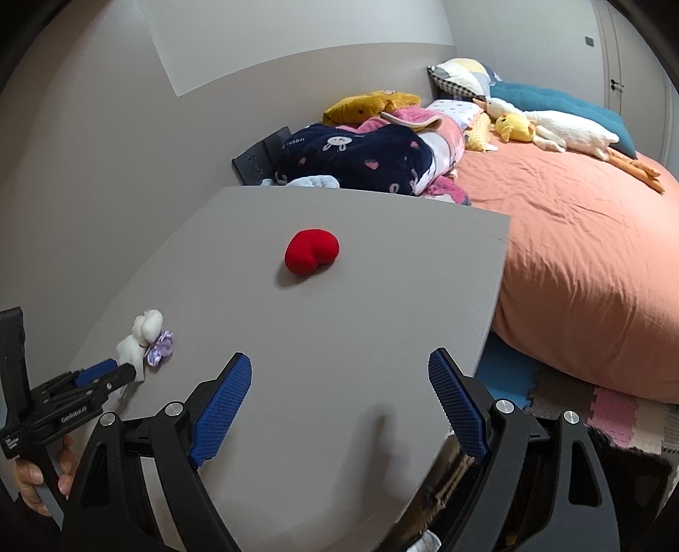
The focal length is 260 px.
Is the navy blanket at (360, 157) less than 50 cm away from where the picture was taken? Yes.
Is the red plush heart at (312, 250) less than 40 cm away from where the picture was taken? Yes.
Is the spot at pixel (531, 150) less than 200 cm away from where the picture was taken? Yes.
Is the spot at pixel (433, 381) less than 19 cm away from where the picture was taken? Yes.
Is the spot at pixel (301, 369) less than 10 cm away from where the picture was taken? No.
Is the spot at pixel (448, 119) less than 140 cm away from where the picture was taken? Yes.
